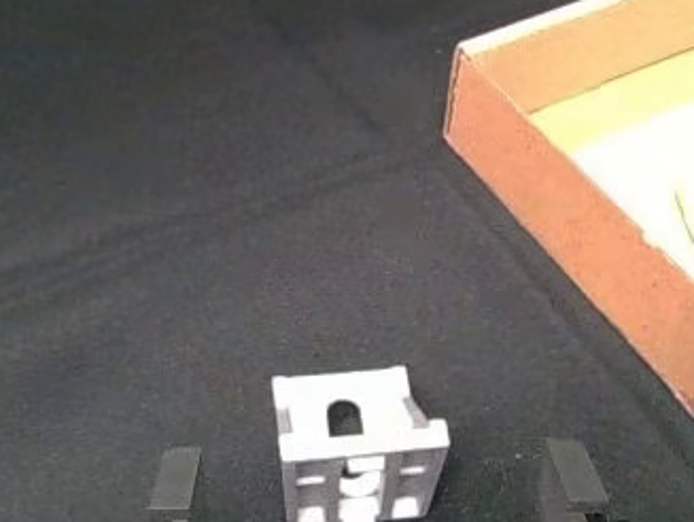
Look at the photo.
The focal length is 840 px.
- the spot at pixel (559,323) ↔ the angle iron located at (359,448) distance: 9.4 cm
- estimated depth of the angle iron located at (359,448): 17.4 cm
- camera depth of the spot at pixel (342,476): 18.0 cm
